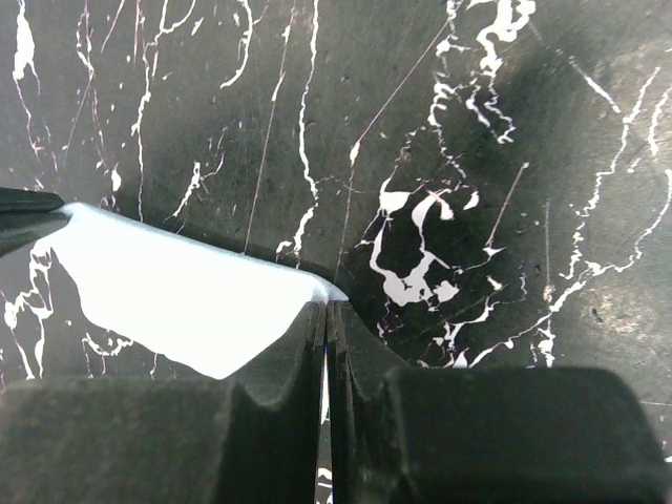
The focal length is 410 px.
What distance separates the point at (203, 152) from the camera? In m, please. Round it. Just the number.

0.16

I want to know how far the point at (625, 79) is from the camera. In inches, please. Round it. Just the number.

4

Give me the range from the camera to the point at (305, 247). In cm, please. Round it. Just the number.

15

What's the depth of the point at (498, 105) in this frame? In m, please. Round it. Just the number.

0.11

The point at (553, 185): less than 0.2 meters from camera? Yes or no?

Yes

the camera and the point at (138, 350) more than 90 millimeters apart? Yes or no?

Yes

